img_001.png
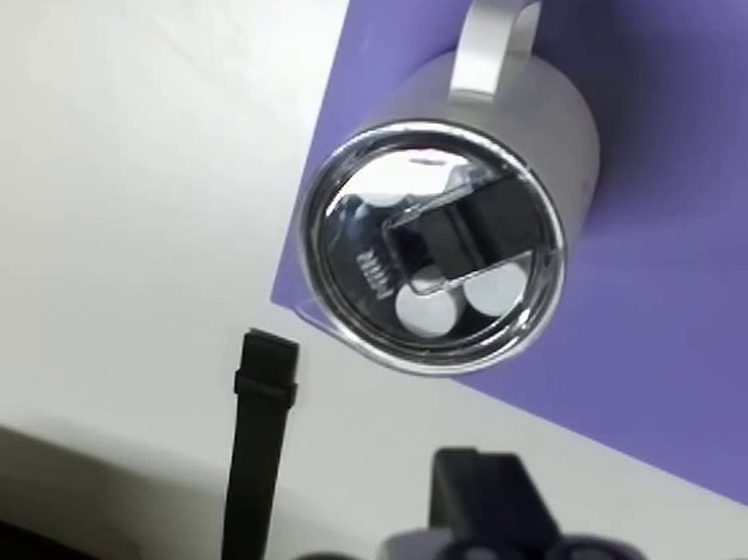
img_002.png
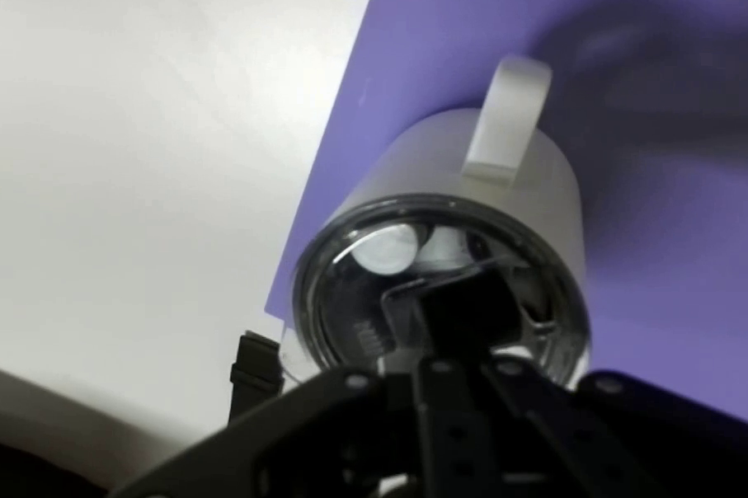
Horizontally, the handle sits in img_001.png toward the right.
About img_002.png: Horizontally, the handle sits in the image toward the right.
